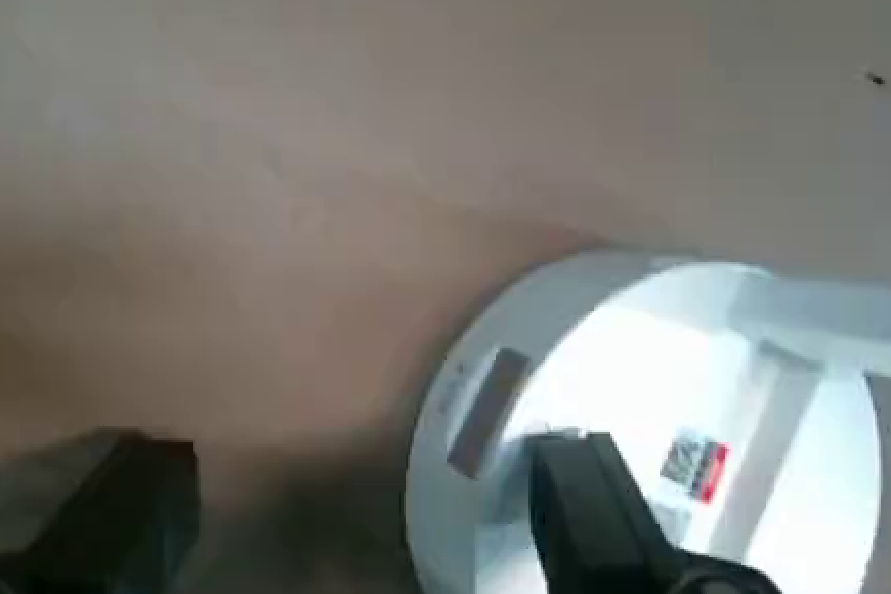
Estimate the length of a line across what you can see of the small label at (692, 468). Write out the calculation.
Actual size ≈ 1.4 cm
Edges: (682, 492), (706, 436)
Apparent size = √((706 - 682)² + (492 - 436)²) = 61 px
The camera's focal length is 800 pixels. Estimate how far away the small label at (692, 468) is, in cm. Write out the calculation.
Depth = focal length · actual size / apparent size = 800 · 1.4 / 61 = 18.4 cm
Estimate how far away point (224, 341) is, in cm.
17.0
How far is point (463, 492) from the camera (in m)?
0.162
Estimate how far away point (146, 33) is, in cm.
16.2
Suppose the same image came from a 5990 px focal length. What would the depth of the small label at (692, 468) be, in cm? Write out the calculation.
Depth = focal length · actual size / apparent size = 5990 · 1.4 / 61 = 137.5 cm
